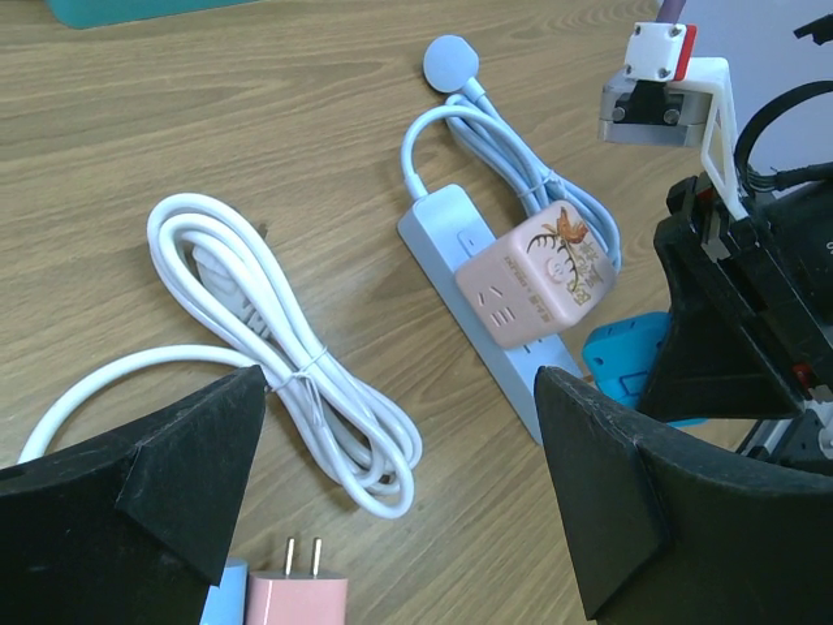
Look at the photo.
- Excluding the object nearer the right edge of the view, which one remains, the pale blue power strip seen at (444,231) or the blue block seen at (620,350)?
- The pale blue power strip.
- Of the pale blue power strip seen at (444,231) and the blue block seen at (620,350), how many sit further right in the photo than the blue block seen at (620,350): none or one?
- None.
